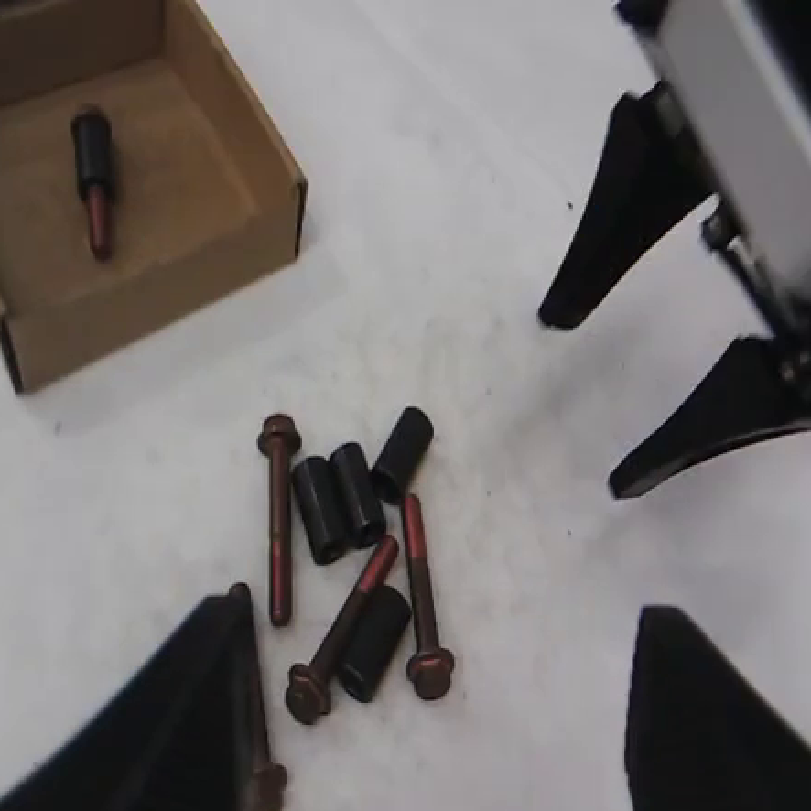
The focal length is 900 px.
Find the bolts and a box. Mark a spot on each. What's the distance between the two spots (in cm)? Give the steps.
Bolts: at (279, 522), depth ≈ 32.5 cm
Box: at (162, 275), depth ≈ 32.9 cm
Difference in the image plane ≈ 9.9 cm
Depth difference = 32.9 - 32.5 = 0.4 cm
Total distance = sqrt(difference in the image plane^2 + depth difference^2) = sqrt(9.9^2 + 0.4^2) = 9.9 cm
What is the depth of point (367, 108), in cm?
44.0
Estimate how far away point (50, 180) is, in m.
0.387
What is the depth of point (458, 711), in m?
0.308
